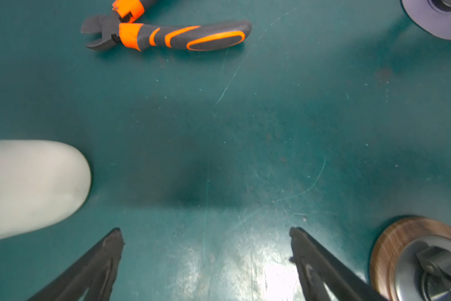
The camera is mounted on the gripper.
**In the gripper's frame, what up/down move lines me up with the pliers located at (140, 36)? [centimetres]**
up 9.8cm

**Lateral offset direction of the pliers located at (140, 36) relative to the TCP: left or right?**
left

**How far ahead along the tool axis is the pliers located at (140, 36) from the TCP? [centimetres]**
about 11.6cm

